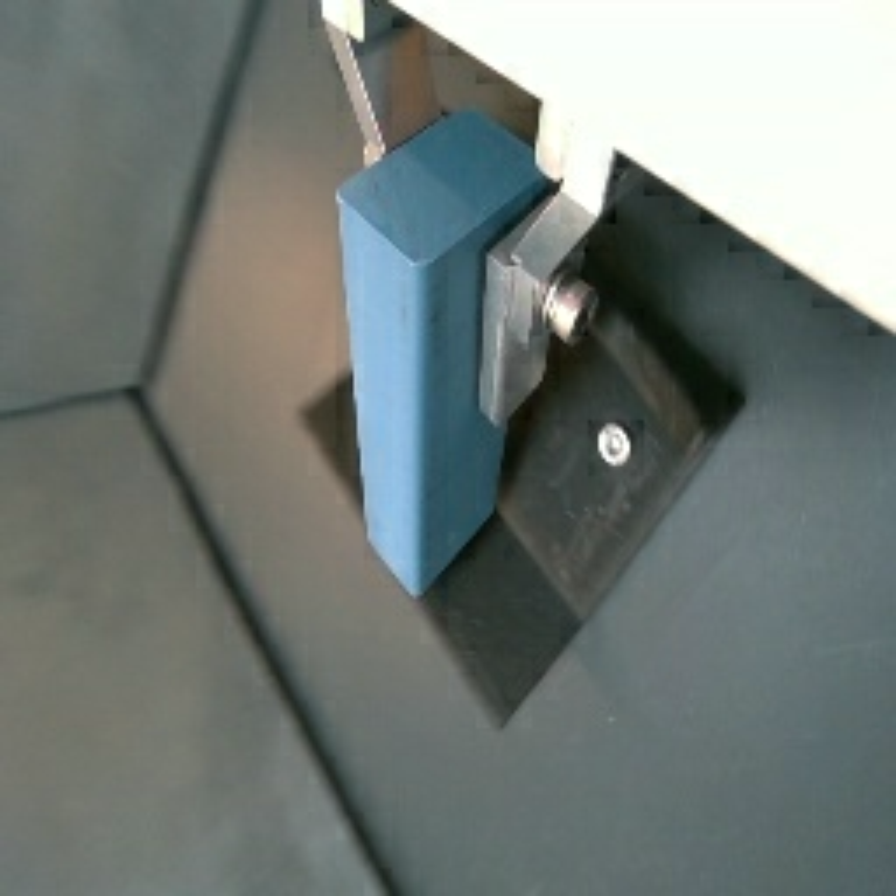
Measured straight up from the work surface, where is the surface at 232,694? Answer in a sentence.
It's 2.3 cm up.

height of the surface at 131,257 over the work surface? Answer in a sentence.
Its height is 2.1 cm.

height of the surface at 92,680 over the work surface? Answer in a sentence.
It's 6.3 cm up.

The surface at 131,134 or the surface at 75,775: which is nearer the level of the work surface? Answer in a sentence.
The surface at 131,134 is lower.

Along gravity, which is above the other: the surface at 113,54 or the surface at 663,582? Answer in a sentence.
It's the surface at 113,54.

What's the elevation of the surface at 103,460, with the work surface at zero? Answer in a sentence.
It's 2.7 cm up.

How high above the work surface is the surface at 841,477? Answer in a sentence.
It's 0.0 cm up.

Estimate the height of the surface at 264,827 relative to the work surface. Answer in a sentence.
Its height is 3.3 cm.

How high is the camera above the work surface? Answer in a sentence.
It's 19.0 cm up.

